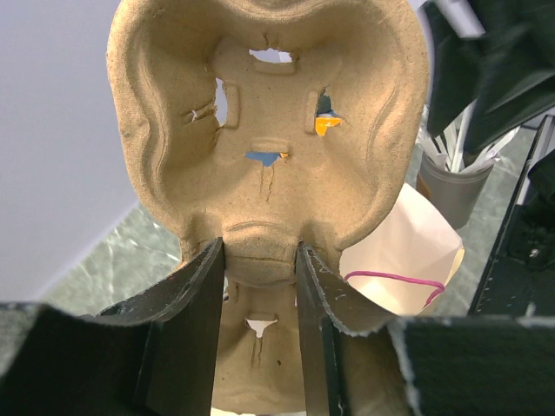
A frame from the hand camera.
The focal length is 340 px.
In three-dimensional space, how far apart are the point at (x=37, y=241) and the point at (x=177, y=329), in centimetres? Roughly is fine. Use a full sentence.

The Euclidean distance from the point at (x=37, y=241) to the point at (x=177, y=329) measures 73 cm.

Is the point at (x=387, y=91) at less than 6 cm from the camera?

no

How much distance separates the camera from the point at (x=539, y=64), in centimetres? Roughly is fine. Use a full sentence.

The z-distance from the camera to the point at (x=539, y=64) is 24 cm.

Determine the distance from the point at (x=539, y=64) to the point at (x=387, y=91). Answer in centimetres. Roughly is fine. Use a full sentence.

The point at (x=539, y=64) and the point at (x=387, y=91) sit about 21 cm from each other.

How much further from the lens than the point at (x=37, y=241) is the point at (x=129, y=186), in centimetres? Roughly is fine. Use a full sentence.

The point at (x=129, y=186) is more remote from the camera than the point at (x=37, y=241) by 13 cm.

distance camera the point at (x=240, y=31)
Answer in centimetres. Roughly is fine. Use a full sentence.

The point at (x=240, y=31) has a depth from the camera of 12 cm.

Checking: how far is the point at (x=289, y=42) from my camera right now, in centimetres? Roughly is fine. Tell me briefly.

The camera depth at the point at (x=289, y=42) is 12 cm.

Tell me how far into the scene the point at (x=177, y=329) sits, measured from the camera. Answer in centimetres. Roughly is fine. Use a full sentence.

The distance between the lens and the point at (x=177, y=329) is 7 cm.

